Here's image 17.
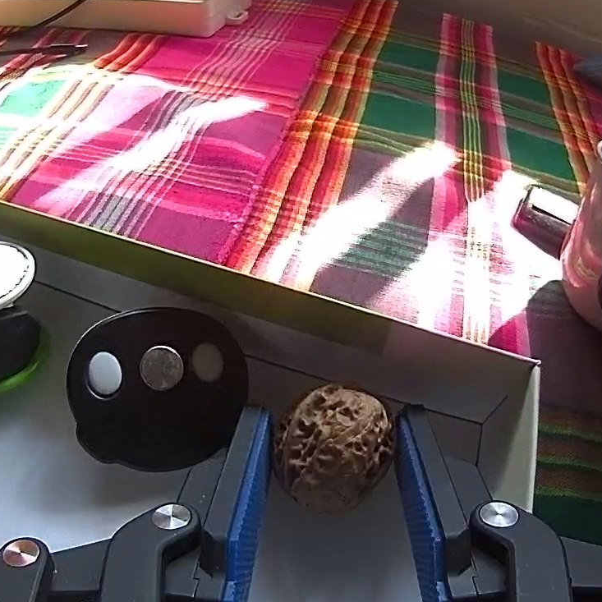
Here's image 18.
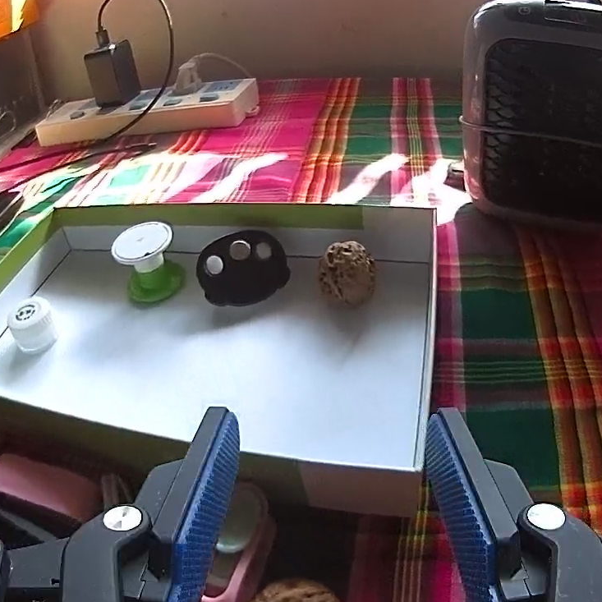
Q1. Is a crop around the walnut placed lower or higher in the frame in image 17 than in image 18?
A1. Lower

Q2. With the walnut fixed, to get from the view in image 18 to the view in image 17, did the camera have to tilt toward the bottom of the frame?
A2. No

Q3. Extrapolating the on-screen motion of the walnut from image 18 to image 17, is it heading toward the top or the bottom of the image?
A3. The bottom

